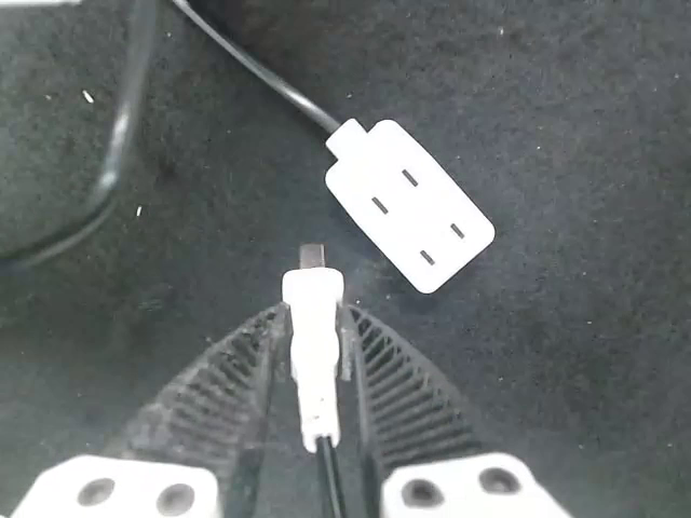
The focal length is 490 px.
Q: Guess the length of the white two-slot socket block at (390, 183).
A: About 2.3 in, I think.
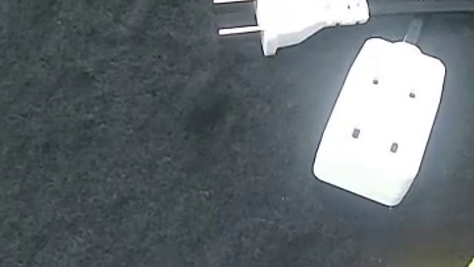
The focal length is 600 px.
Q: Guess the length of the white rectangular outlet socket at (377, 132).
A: About 2.0 in, I think.
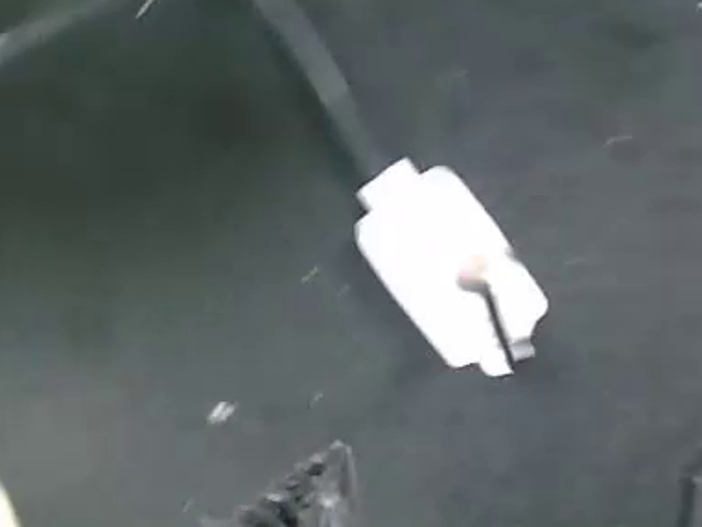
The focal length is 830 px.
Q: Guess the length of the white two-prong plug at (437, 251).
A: About 2.8 in, I think.
